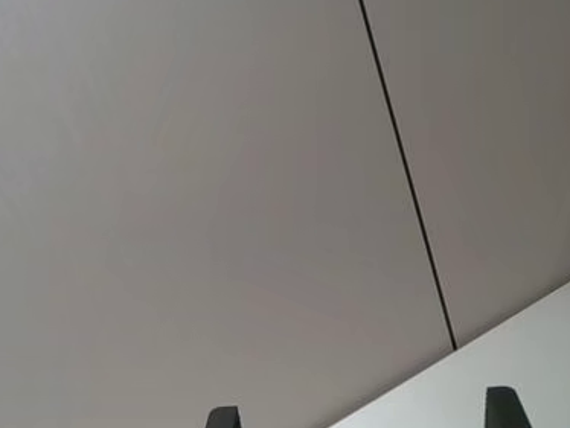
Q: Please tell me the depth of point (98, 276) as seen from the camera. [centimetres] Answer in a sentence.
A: Relative to the camera, point (98, 276) sits at a depth of 45 cm.
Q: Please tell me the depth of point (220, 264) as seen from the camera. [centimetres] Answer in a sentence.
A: Relative to the camera, point (220, 264) sits at a depth of 49 cm.
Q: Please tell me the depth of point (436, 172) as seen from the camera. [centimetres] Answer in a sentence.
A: Relative to the camera, point (436, 172) sits at a depth of 55 cm.
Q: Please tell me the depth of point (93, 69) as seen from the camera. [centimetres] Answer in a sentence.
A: Relative to the camera, point (93, 69) sits at a depth of 43 cm.
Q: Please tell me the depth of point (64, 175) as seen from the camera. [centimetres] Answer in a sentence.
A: Relative to the camera, point (64, 175) sits at a depth of 43 cm.
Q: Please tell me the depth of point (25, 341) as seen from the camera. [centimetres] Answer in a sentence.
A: Relative to the camera, point (25, 341) sits at a depth of 44 cm.
